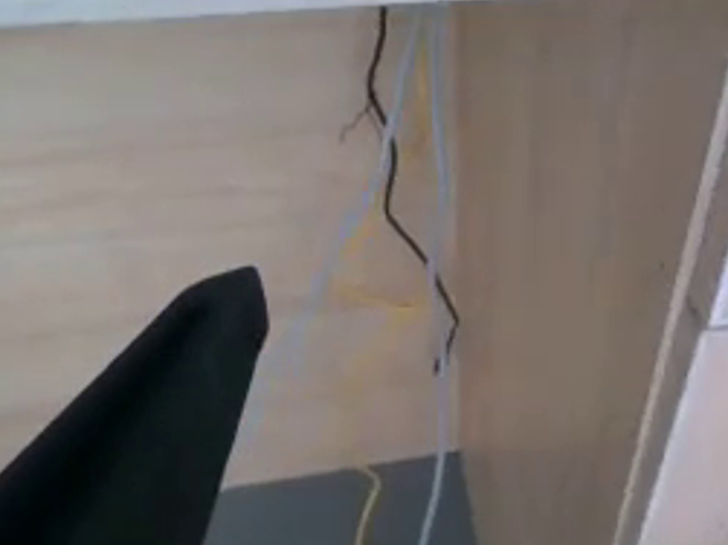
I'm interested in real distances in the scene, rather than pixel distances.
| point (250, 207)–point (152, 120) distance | 11 cm |
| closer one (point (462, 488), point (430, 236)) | point (430, 236) |
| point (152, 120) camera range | 76 cm |
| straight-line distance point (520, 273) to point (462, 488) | 53 cm |
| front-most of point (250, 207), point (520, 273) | point (520, 273) |
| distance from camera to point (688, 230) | 32 cm |
